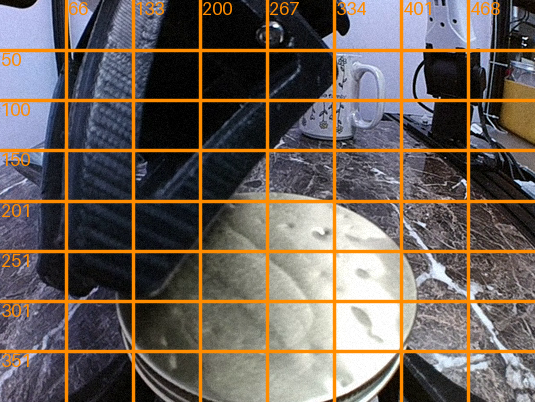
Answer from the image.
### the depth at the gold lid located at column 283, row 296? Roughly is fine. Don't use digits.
sixty-four millimetres

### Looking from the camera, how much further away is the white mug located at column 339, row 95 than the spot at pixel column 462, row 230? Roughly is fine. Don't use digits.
one hundred sixty-one millimetres

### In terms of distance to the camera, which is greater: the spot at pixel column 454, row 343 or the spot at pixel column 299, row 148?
the spot at pixel column 299, row 148

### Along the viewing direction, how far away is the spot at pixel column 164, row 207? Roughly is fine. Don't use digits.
forty-five millimetres

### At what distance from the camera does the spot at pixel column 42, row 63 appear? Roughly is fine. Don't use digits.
four hundred seventy-five millimetres

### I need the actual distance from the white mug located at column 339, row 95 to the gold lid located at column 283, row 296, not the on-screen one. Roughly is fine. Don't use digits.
three hundred fifty millimetres

